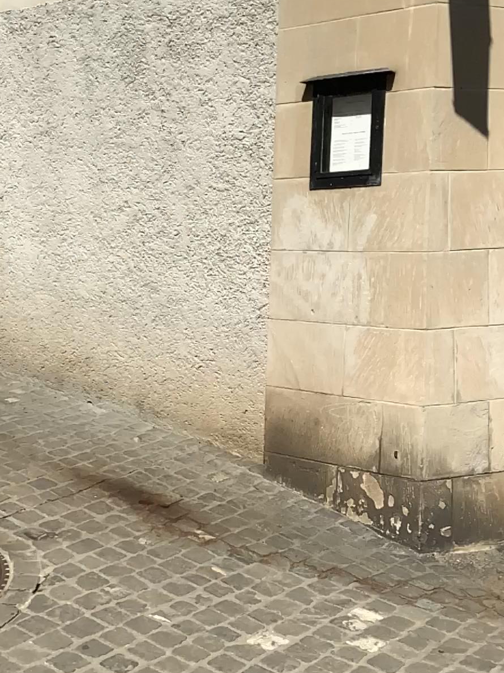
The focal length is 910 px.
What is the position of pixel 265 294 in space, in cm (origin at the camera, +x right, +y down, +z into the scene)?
(6, -19, 405)

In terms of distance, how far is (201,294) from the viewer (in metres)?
4.36

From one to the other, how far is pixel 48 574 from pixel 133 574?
0.29 metres

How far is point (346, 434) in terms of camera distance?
3.81 m

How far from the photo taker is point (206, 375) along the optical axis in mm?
4413

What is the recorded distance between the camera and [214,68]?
4.16 m

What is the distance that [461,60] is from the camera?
3.51 m

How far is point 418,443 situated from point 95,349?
6.35 ft

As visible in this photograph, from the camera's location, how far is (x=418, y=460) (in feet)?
12.0

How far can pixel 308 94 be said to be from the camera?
3.82m

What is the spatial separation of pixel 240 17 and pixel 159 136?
678 mm

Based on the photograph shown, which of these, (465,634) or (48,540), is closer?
(465,634)

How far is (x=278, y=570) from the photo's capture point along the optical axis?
3251mm

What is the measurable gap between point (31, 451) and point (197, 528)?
40.6 inches

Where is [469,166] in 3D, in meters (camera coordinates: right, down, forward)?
(0.85, -0.66, 3.61)

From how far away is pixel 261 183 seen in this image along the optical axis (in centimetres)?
408

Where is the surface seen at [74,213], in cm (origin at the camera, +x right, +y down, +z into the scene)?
(-93, -64, 479)

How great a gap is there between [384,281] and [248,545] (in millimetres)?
1184

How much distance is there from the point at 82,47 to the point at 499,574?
10.5ft
